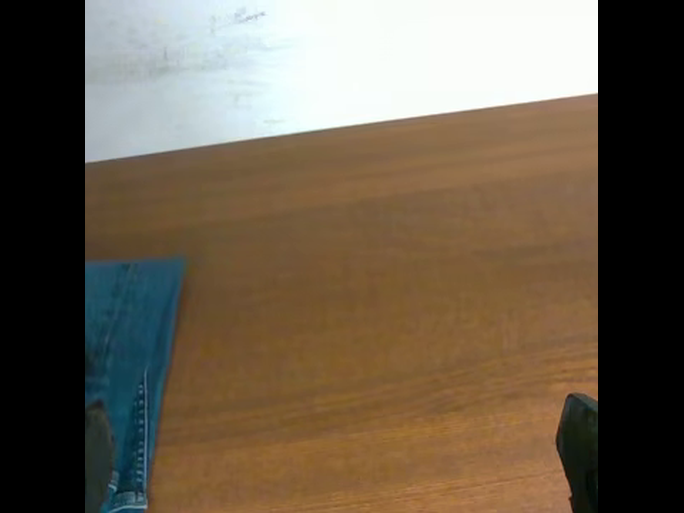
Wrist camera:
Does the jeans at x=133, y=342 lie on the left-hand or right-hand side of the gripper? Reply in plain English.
The lateral correction needed for the jeans at x=133, y=342 is to the left.

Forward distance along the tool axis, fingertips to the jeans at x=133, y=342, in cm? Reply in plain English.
The forward offset of the jeans at x=133, y=342 from the gripper's fingertips along the approach axis is 28.5 cm.

